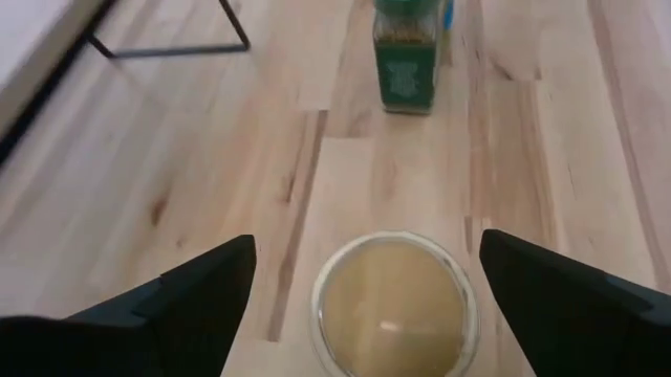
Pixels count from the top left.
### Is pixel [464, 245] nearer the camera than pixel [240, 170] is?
Yep.

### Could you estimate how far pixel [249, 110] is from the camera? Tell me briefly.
Relative to the camera, pixel [249, 110] sits at a depth of 13.0 inches.

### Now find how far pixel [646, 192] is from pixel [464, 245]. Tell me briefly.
Straight-line distance, pixel [464, 245] to pixel [646, 192]: 4.8 inches.

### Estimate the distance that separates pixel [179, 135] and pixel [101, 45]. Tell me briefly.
The direct distance between pixel [179, 135] and pixel [101, 45] works out to 8.4 inches.

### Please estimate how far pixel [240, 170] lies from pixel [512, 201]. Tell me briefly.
The distance of pixel [240, 170] from pixel [512, 201] is about 8.6 inches.

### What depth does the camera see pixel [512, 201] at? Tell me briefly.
The distance between the lens and pixel [512, 201] is 9.3 inches.

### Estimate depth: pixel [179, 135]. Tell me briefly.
From the lens, pixel [179, 135] is about 13.1 inches away.

